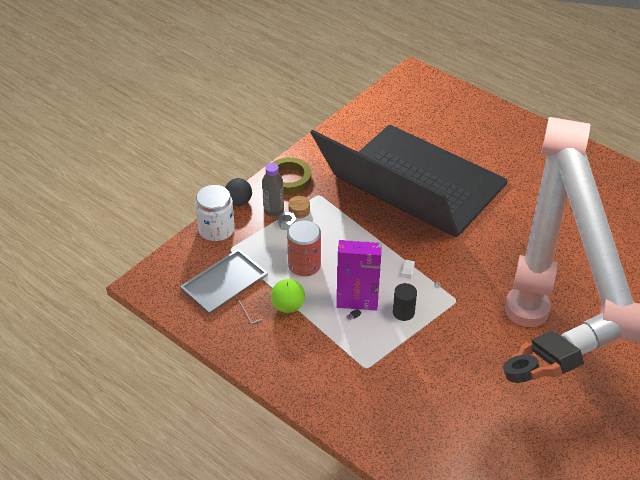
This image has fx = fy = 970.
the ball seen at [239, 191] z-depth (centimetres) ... 228
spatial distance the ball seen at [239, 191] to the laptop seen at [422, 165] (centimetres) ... 47
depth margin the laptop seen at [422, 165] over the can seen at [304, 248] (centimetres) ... 32
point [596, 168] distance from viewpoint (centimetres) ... 242
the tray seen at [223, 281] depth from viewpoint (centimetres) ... 215
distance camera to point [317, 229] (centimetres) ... 211
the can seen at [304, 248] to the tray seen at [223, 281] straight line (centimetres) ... 20
